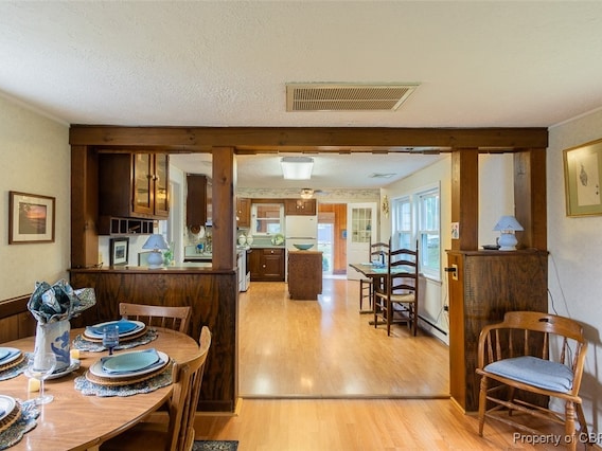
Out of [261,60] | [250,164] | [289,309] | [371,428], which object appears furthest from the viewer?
[289,309]

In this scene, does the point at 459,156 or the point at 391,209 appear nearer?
the point at 459,156

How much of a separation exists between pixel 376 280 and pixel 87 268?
3900 millimetres

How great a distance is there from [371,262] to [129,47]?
5819 mm

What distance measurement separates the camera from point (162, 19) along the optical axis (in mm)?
1232

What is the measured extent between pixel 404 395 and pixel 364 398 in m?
0.33

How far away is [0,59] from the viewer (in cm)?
150

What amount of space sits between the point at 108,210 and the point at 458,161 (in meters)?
2.84

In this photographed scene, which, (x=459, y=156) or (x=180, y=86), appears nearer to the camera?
(x=180, y=86)

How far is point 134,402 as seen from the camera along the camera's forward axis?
122 centimetres

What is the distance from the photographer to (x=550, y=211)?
263 centimetres

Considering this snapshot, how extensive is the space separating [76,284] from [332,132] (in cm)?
225

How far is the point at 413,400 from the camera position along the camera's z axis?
8.95 ft

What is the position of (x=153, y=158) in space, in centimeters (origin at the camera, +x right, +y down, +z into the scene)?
(-147, -67, 331)

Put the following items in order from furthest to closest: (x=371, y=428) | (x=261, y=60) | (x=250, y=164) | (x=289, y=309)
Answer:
(x=289, y=309)
(x=250, y=164)
(x=371, y=428)
(x=261, y=60)

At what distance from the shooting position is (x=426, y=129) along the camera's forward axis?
2609 mm

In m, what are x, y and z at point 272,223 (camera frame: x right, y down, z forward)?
(-0.71, -0.04, 8.39)

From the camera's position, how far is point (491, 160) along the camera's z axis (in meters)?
3.34

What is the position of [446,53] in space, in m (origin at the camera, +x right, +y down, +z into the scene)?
(0.63, -0.75, 1.50)

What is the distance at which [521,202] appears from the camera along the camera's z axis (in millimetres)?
2751

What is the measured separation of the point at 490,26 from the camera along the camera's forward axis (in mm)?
1316

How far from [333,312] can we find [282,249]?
2.95 metres

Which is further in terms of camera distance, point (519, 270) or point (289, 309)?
point (289, 309)
